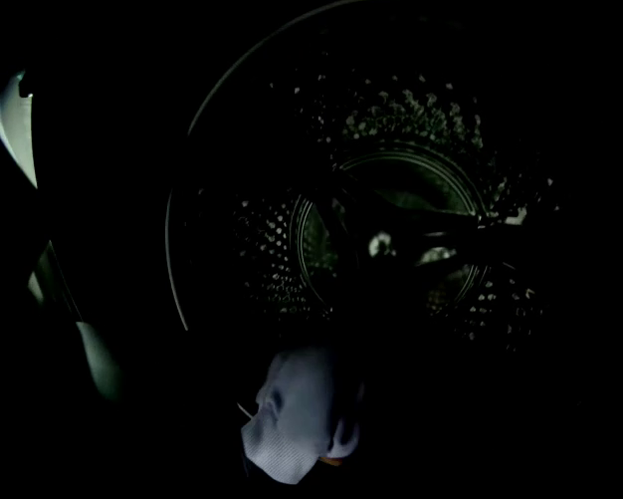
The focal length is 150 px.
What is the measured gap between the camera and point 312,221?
435 mm

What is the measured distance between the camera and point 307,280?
0.464 m

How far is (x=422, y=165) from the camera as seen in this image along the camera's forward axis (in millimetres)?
278

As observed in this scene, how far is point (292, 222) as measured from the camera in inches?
16.37
